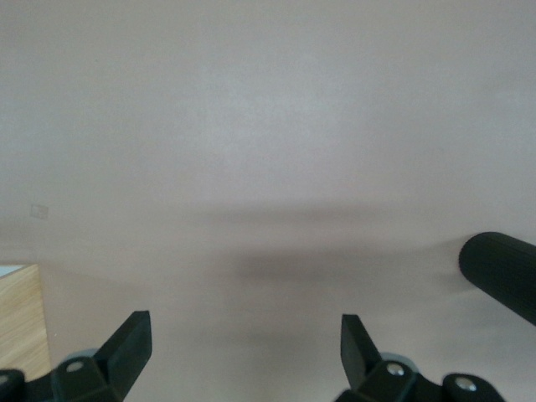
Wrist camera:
Q1. In this wrist-cam shot, is the black padded cylinder at column 502, row 271 right of the fingers? Answer yes or no.
A1. Yes.

Q2. What is the depth gap between the gripper fingertips and the black padded cylinder at column 502, row 271, along the approach direction only? [inches] Say it as you would aloud.
A2. Ten inches.

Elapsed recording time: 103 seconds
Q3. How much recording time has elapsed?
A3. 103 seconds

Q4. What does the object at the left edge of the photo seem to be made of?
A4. Light-coloured wood

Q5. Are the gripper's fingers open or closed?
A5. The gripper is open, with a wide gap between its fingers.

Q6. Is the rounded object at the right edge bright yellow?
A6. No, it's black.

